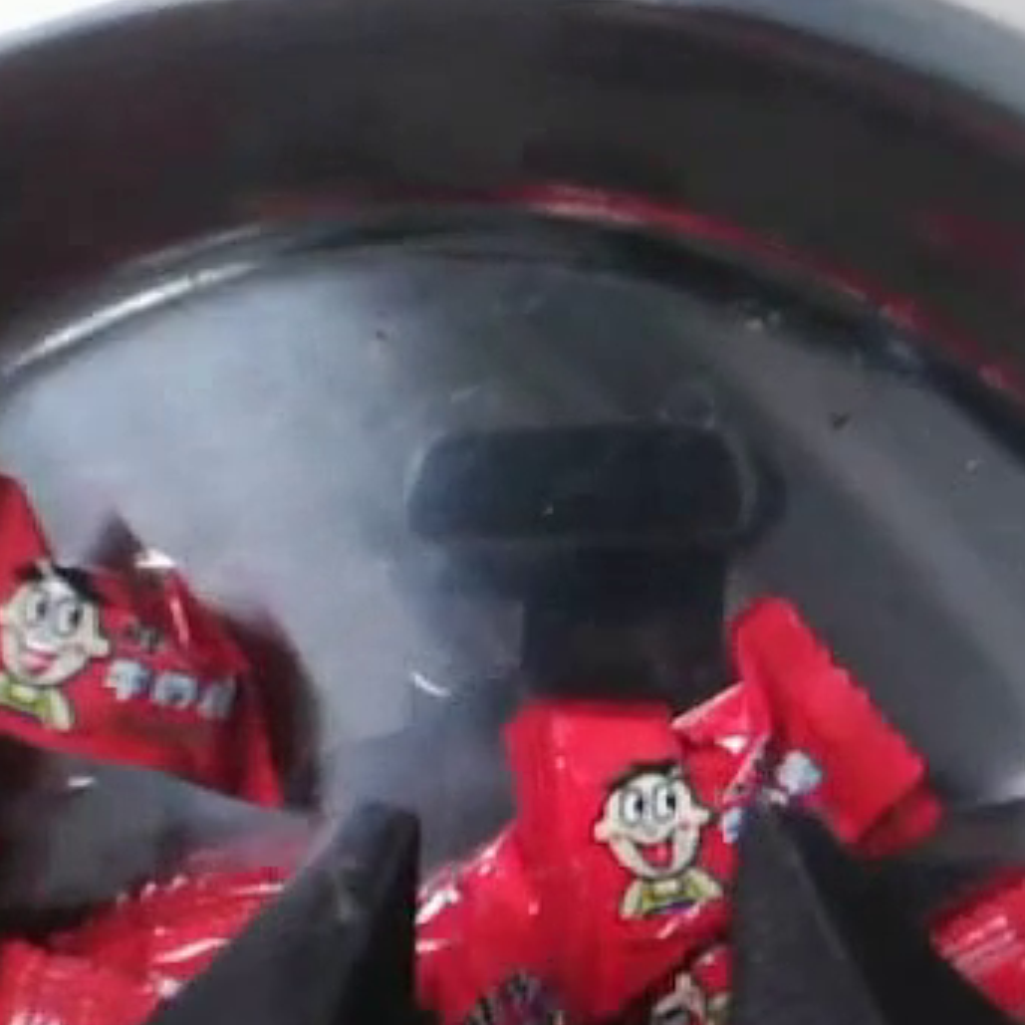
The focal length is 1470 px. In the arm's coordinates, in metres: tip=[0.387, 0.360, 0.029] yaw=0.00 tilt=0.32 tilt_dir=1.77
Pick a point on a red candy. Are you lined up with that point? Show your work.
Red candy: at (643, 820)
Spot straight below the gripper: (596, 825)
Offset right in the image ≈ 0.005 m
Offset up in the image ≈ 0.001 m
Image right, in the arm's axes = (cos(yaw), sin(yaw)) = (cos(0.00), sin(0.00)) = (1.000, 0.000)
Image up, in the arm's axes = (-sin(yaw), cos(yaw)) = (0.000, 1.000)
Move = offset right · image right + offset up · image up = 0.005 · (1.000, 0.000) + 0.001 · (0.000, 1.000) = (0.005, 0.001) m
Target = tip + move = (0.387, 0.360) + (0.005, 0.001) = (0.392, 0.361) m
Length of the move = √(0.005² + 0.001²) = 0.005 m
Lined up (within 0.02 m)? 0.005 < 0.02, so yes
